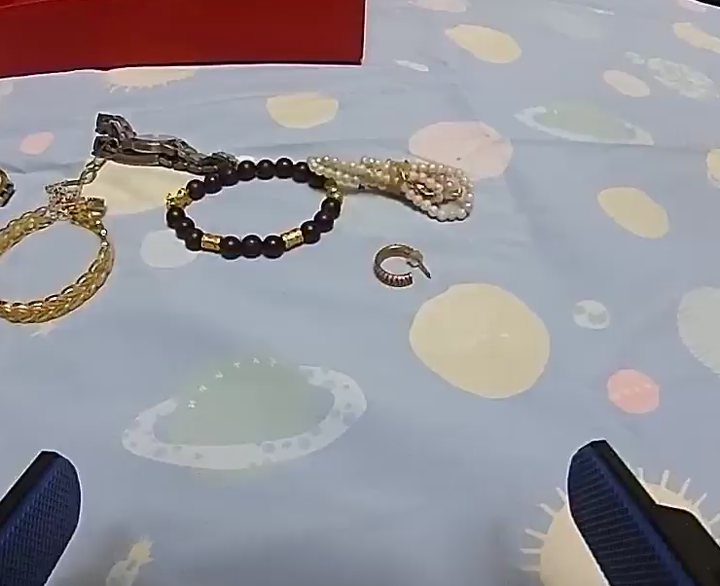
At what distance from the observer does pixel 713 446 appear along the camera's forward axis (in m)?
0.174

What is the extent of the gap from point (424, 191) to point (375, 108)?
0.072 metres

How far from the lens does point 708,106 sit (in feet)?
1.031

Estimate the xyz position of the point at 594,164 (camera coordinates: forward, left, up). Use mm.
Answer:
(266, -112, 60)

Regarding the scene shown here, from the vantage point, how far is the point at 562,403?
0.608ft

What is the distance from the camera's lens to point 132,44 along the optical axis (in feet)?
0.987

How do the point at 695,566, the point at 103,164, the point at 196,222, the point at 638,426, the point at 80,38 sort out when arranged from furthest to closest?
the point at 80,38
the point at 103,164
the point at 196,222
the point at 638,426
the point at 695,566

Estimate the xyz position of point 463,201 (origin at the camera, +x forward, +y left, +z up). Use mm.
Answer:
(244, -43, 38)

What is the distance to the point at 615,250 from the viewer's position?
0.230 metres

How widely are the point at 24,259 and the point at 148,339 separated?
74 millimetres

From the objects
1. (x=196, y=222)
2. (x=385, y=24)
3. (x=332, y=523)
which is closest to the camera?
(x=332, y=523)

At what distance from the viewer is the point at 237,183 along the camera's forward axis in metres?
0.249

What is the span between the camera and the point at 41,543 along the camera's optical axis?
8.7 cm

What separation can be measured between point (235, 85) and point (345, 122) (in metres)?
0.068

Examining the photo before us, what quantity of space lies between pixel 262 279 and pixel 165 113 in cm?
12.5

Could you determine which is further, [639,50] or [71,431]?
[639,50]

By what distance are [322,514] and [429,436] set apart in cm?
4.0

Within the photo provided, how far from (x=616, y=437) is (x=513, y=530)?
48mm

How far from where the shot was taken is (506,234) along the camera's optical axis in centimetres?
23.4

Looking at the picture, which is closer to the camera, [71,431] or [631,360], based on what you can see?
[71,431]

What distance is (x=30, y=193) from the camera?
0.243 metres

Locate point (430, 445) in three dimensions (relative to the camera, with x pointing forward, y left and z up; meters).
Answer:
(0.175, -0.021, -0.046)
